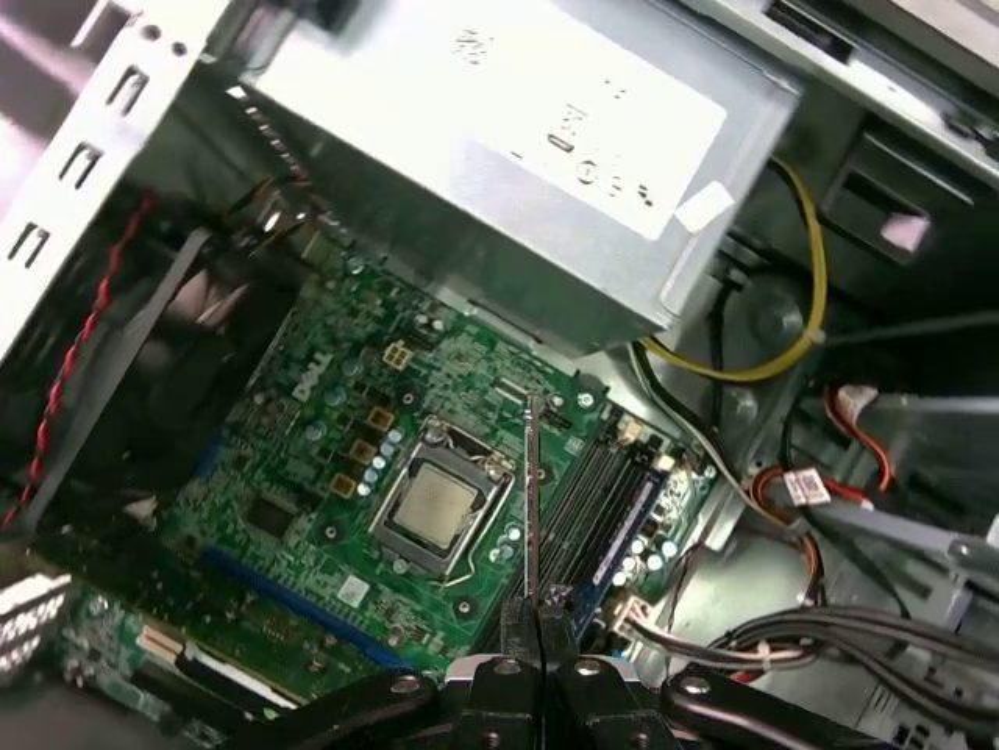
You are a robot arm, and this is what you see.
the CPU socket physical width:
48 mm
lens-to-CPU socket distance:
300 mm
